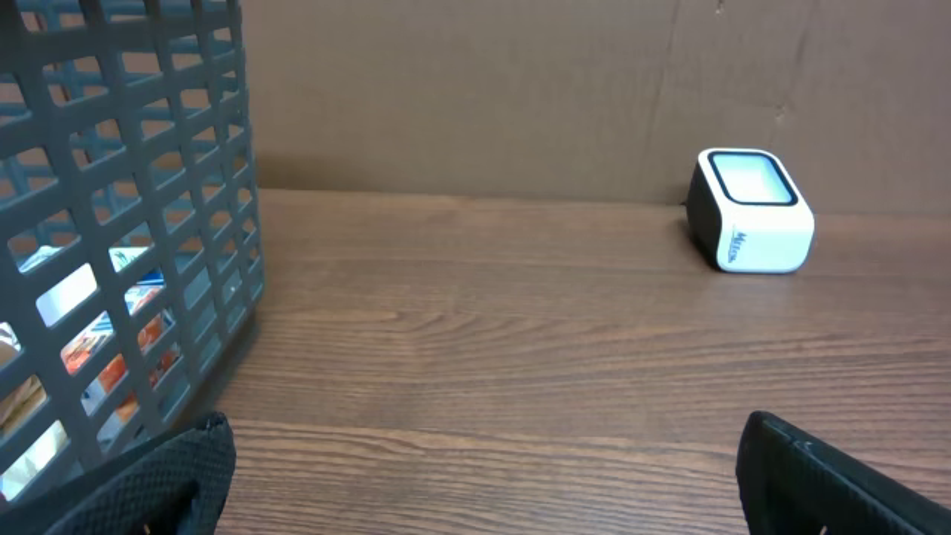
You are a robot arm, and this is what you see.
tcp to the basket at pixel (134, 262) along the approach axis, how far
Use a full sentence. The along-axis distance from the fingertips to the basket at pixel (134, 262) works out to 4.4 inches.
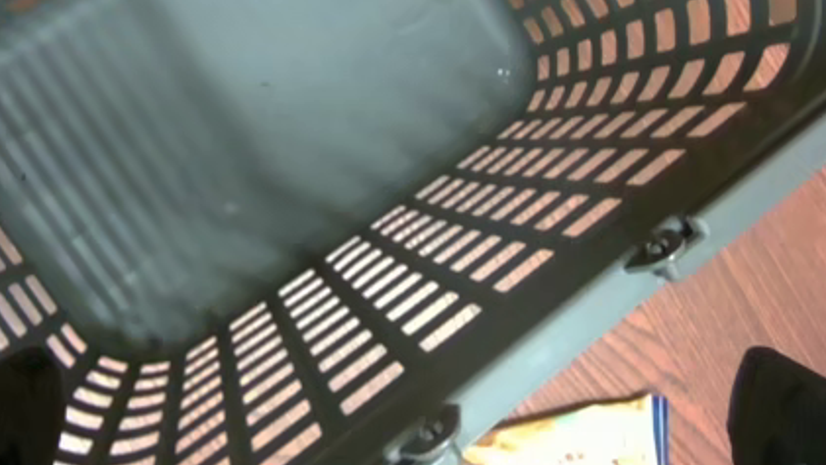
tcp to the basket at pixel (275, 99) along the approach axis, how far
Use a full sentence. The along-axis distance from the fingertips to the basket at pixel (275, 99) works out to 13.1 inches.
